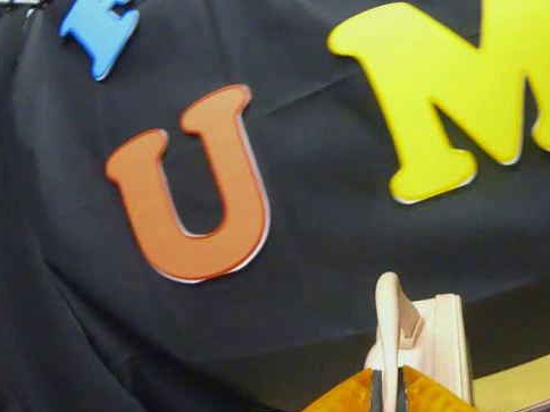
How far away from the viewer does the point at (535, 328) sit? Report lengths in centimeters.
about 38 cm
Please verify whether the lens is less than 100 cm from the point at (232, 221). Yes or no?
yes
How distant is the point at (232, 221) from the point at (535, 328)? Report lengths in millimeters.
about 461 mm
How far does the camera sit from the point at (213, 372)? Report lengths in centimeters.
about 58 cm
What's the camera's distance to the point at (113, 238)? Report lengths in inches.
about 23 in
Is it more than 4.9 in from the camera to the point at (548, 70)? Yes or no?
yes
